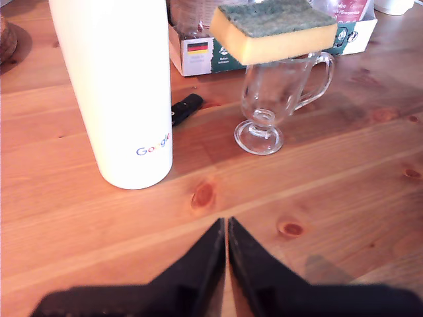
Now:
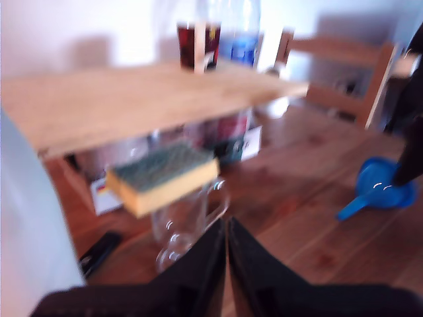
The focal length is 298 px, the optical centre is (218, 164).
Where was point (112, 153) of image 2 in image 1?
[211, 6]
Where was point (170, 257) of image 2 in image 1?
[251, 130]
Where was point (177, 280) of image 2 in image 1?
on the gripper
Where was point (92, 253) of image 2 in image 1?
[175, 111]
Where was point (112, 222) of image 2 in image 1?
[196, 87]
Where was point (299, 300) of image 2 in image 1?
on the gripper
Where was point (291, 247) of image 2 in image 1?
[377, 154]
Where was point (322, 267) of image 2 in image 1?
[406, 180]
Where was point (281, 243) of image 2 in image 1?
[367, 147]
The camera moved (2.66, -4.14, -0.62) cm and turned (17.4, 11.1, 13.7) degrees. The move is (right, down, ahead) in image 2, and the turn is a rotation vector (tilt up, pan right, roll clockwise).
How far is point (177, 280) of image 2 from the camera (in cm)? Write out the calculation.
Match in image 1: it moves with the camera, so can't triangulate
Estimated depth ~ 8.1 cm
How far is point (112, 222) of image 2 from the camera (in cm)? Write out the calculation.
Match in image 1: (196, 87)
Lens distortion: small
Without the rotation = (196, 87) rotated by (-17.4, -11.1, -13.7) degrees = (131, 192)
Parallax in y = 192 - 222 = -30 px
Pixels from centre = 192 - 164 = 28 px
Depth = (focal length * move down - pixels from centre * move ahead) / parallax = (298 * (-4.14) - 28 * (-0.62)) / (-30) = (-1233.72 - (-17.36)) / (-30) = -1216.36 / (-30) = 40.5 cm
